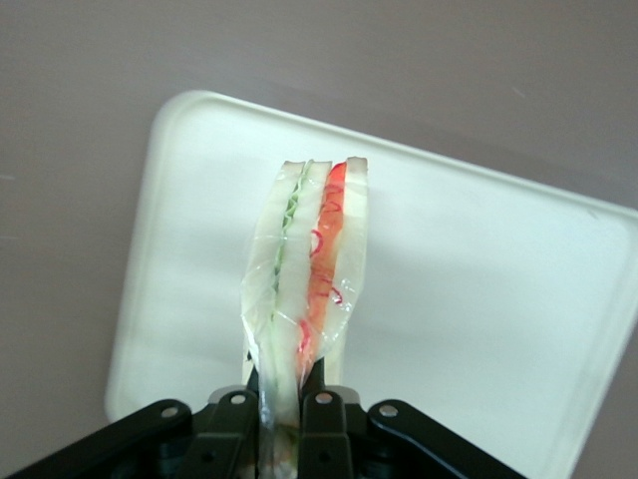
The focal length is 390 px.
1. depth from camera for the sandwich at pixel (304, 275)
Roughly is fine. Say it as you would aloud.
Five inches
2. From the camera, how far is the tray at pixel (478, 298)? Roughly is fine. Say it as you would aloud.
Twelve inches
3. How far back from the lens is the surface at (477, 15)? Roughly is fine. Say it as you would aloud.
Ten inches
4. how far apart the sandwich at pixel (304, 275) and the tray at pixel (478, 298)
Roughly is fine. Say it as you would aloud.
Eight inches
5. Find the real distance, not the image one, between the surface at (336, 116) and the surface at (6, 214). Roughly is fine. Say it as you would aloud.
Ten inches
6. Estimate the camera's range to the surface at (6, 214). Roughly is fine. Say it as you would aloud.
Eleven inches
